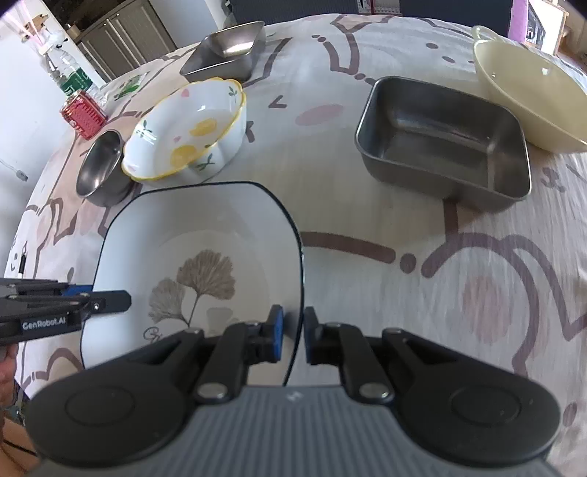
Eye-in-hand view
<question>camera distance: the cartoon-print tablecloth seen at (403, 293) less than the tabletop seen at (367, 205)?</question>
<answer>Yes.</answer>
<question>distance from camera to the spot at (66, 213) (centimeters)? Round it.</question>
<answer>33 cm.</answer>
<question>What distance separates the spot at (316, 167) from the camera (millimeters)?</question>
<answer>234 mm.</answer>
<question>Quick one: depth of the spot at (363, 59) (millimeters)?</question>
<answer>280 mm.</answer>
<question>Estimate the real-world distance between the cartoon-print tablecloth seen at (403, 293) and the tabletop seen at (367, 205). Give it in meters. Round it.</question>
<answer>0.08 m.</answer>
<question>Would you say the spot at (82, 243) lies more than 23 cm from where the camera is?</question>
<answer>Yes.</answer>
